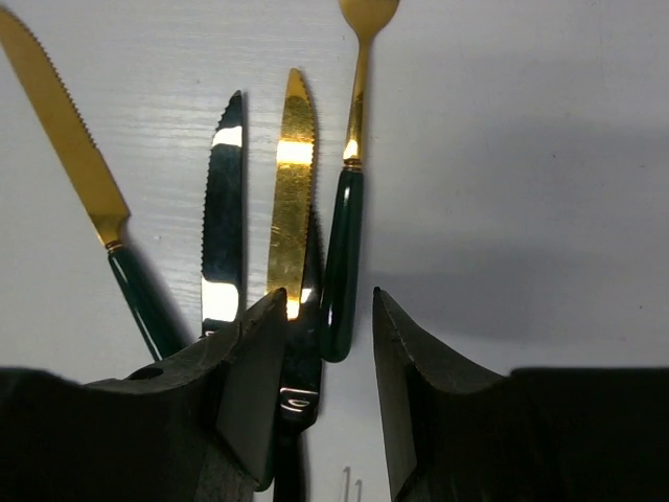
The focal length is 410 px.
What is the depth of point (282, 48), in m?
0.163
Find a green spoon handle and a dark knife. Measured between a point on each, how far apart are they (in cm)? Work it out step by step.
Green spoon handle: pixel (344, 263), depth ≈ 17.0 cm
Dark knife: pixel (222, 209), depth ≈ 17.8 cm
Gap in the image plane ≈ 5.8 cm
Depth gap = 17.8 - 17.0 = 0.8 cm
Total distance = sqrt(gap in the image plane^2 + depth gap^2) = sqrt(5.8^2 + 0.8^2) = 5.9 cm
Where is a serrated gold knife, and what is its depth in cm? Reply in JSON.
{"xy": [63, 126], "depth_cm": 18.0}
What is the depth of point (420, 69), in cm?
15.9
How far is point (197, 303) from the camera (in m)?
0.192
